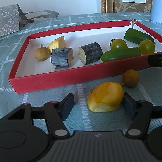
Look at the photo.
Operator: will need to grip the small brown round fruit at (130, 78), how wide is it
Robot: 27 mm
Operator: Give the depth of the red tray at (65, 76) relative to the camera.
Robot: 176 mm
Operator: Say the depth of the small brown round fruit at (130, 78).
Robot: 177 mm
